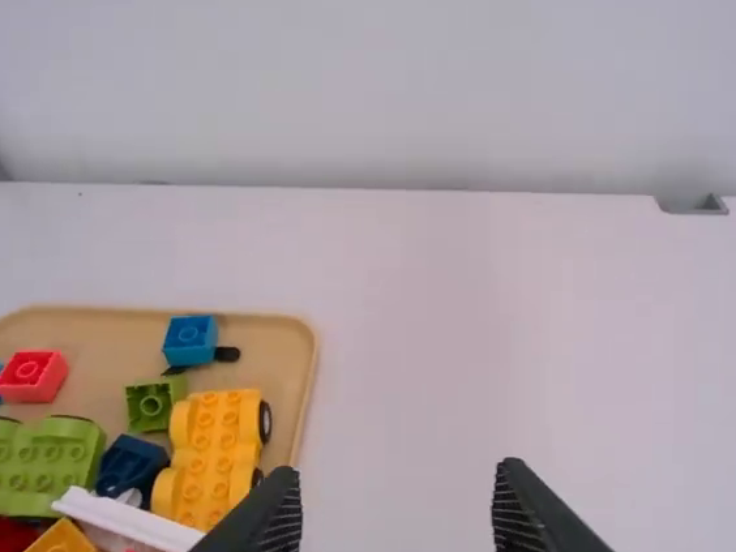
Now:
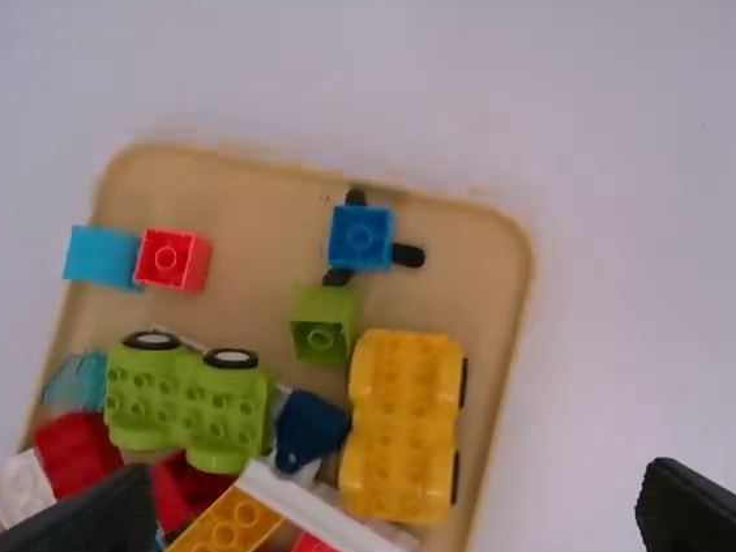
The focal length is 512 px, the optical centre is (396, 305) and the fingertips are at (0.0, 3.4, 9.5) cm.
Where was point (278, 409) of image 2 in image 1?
[104, 451]
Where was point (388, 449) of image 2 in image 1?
[200, 475]
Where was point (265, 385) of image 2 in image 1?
[96, 435]
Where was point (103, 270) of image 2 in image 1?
out of view
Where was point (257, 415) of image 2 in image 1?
[85, 461]
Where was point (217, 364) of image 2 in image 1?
[56, 419]
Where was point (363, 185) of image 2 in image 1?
[196, 313]
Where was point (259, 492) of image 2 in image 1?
[72, 509]
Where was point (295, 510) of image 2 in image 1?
[104, 517]
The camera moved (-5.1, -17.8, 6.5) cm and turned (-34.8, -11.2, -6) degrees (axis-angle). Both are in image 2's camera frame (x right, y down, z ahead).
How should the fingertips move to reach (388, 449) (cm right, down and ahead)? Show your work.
In image 1: (200, 475)
Lens distortion: small
Corrected for the turn = (200, 475) rotated by (34.8, 11.2, 6) degrees = (311, 138)
Disparity in y = 138 - 449 = -311 px
Pixels from centre = 138 - 305 = -167 px
Depth = (focal length * move down - pixels from centre * move ahead) / disparity = (512 * (-17.8) - (-167) * 6.5) / (-311) = (-9113.6 - (-1085.5)) / (-311) = -8028.1 / (-311) = 25.8 cm
Right of the camera = (x - centre x) * depth / focal length = (388 - 396) * 25.8 / 512 = -0.4 cm
Down from the camera = (y - centre y) * depth / focal length = (449 - 305) * 25.8 / 512 = 7.3 cm
Offset = (right, down, depth) - fingertips = (-0.4, 7.3, 25.8) - (0.0, 3.4, 9.5) = (-0.4, 3.9, 16.3) cm
If I closed now, would that point be between the fingertips? no
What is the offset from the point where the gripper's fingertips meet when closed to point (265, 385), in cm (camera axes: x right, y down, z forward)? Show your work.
In image 1: (96, 435)
Lens distortion: small
Corrected for the turn = (96, 435) rotated by (34.8, 11.2, 6) degrees = (214, 88)
Disparity in y = 88 - 385 = -297 px
Pixels from centre = 88 - 305 = -217 px
Depth = (focal length * move down - pixels from centre * move ahead) / disparity = (512 * (-17.8) - (-217) * 6.5) / (-297) = (-9113.6 - (-1410.5)) / (-297) = -7703.1 / (-297) = 25.9 cm
Right of the camera = (x - centre x) * depth / focal length = (265 - 396) * 25.9 / 512 = -6.6 cm
Down from the camera = (y - centre y) * depth / focal length = (385 - 305) * 25.9 / 512 = 4.0 cm
Offset = (right, down, depth) - fingertips = (-6.6, 4.0, 25.9) - (0.0, 3.4, 9.5) = (-6.6, 0.6, 16.4) cm
If I closed now, would that point be between the fingertips? no
